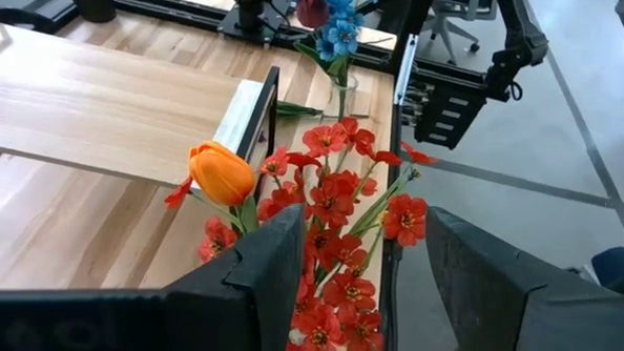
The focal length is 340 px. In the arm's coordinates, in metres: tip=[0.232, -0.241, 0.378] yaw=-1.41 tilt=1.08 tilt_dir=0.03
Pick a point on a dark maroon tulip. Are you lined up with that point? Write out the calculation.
Dark maroon tulip: at (311, 2)
Spot straight below the gripper: (307, 331)
Offset right in the picture ≈ -0.022 m
Offset up in the picture ≈ 0.314 m
Picture right, in the arm's axes = (cos(yaw), sin(yaw)) = (cos(-1.41), sin(-1.41)) = (0.160, -0.987)
Picture up, in the arm's axes = (-sin(yaw), cos(yaw)) = (0.987, 0.160)
Move = offset right × picture right + offset up × picture up = -0.022 × (0.160, -0.987) + 0.314 × (0.987, 0.160) = (0.306, 0.072) m
Goal = tip + move = (0.232, -0.241) + (0.306, 0.072) = (0.538, -0.169) m
Length of the move = √(0.306² + 0.072²) = 0.314 m
Lined up (within 0.02 m)? 0.314 ≥ 0.02, so no
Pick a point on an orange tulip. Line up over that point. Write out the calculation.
Orange tulip: at (223, 173)
Spot straight below the gripper: (307, 331)
Offset right in the picture ≈ -0.063 m
Offset up in the picture ≈ 0.073 m
Picture right, in the arm's axes = (cos(yaw), sin(yaw)) = (cos(-1.41), sin(-1.41)) = (0.160, -0.987)
Picture up, in the arm's axes = (-sin(yaw), cos(yaw)) = (0.987, 0.160)
Move = offset right × picture right + offset up × picture up = -0.063 × (0.160, -0.987) + 0.073 × (0.987, 0.160) = (0.062, 0.074) m
Goal = tip + move = (0.232, -0.241) + (0.062, 0.074) = (0.294, -0.167) m
Length of the move = √(0.062² + 0.074²) = 0.097 m
Lined up before the move (within 0.02 m)? 0.097 ≥ 0.02, so no
